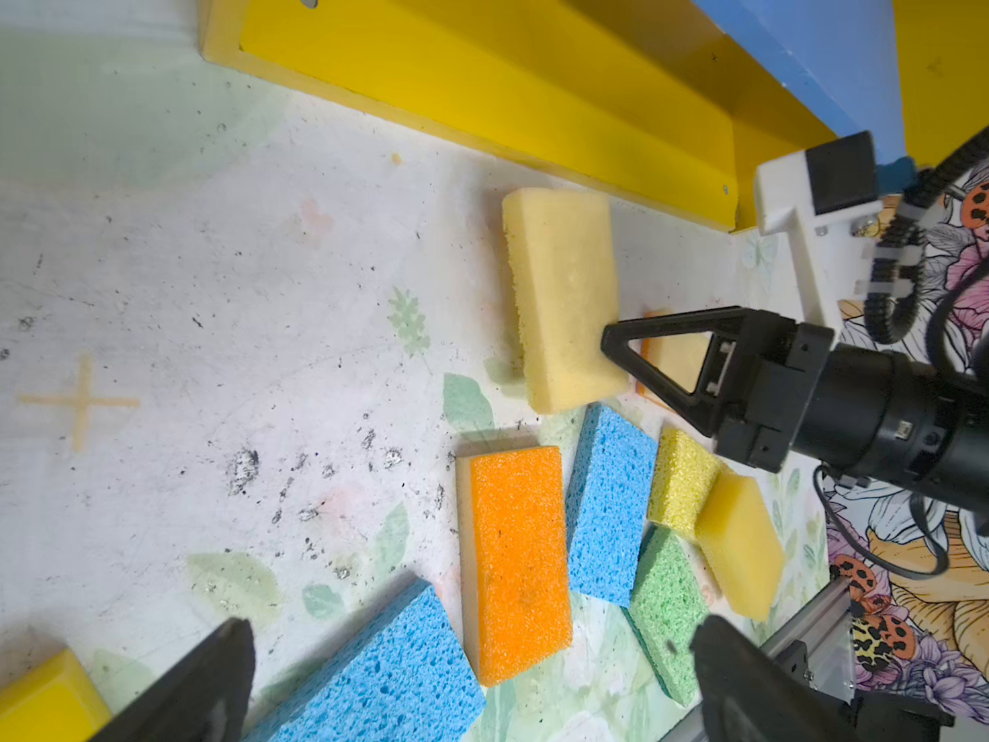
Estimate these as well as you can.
Query: For the green sponge at pixel 669,609 to reach the pale tan sponge at pixel 557,222, which vertical direction in the image does it need to move?
A) up B) down
Result: A
Query: If the robot picked up the orange rectangular sponge at pixel 517,620, would it need to carry it left or right to reach the green sponge at pixel 669,609?
A) left B) right
Result: B
Query: Using the pale tan sponge at pixel 557,222 as the origin, is the orange rectangular sponge at pixel 517,620 up or down along the image's vertical axis?
A) up B) down
Result: B
Query: What direction should the gripper shift laterally to get closer to the pale tan sponge at pixel 557,222?
A) right B) left
Result: A
Query: Would a 44 centimeters advance along the gripper axis move the fingertips beyond the level of the green sponge at pixel 669,609?
A) Yes B) No
Result: A
